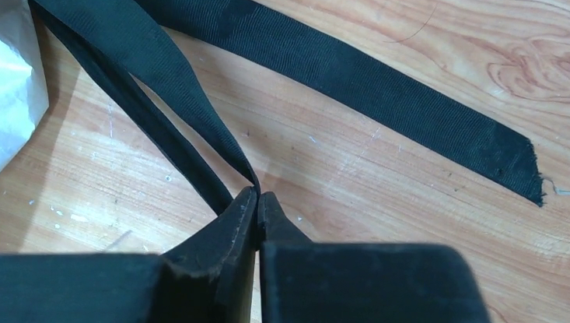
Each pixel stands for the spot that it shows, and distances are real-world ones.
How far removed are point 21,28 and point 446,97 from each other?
0.194 meters

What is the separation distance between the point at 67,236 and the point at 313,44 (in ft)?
0.529

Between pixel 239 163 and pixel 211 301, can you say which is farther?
pixel 239 163

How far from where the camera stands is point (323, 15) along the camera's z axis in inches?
5.97

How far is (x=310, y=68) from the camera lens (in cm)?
15.5

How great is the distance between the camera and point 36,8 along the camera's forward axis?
0.149m

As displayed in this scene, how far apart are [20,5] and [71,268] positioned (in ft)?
0.544

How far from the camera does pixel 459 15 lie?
0.495ft

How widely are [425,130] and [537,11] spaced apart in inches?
2.76

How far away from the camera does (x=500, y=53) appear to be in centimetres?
15.4

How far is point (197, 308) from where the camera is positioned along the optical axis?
0.171ft

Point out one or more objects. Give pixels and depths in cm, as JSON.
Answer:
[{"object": "ribbon", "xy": [171, 78], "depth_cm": 15.0}]

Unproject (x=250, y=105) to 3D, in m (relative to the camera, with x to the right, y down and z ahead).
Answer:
(-0.017, -0.027, 0.159)

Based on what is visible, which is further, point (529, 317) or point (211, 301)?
point (529, 317)

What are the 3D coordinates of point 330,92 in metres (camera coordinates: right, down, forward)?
(0.022, -0.033, 0.158)

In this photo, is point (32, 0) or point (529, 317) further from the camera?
point (529, 317)

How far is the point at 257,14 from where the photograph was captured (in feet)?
0.496

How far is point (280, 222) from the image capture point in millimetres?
101
